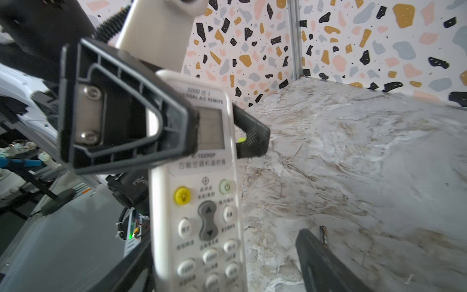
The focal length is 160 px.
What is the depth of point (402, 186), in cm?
30.3
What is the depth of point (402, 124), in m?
0.400
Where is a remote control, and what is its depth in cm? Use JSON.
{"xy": [197, 224], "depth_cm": 8.3}
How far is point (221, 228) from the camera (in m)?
0.089
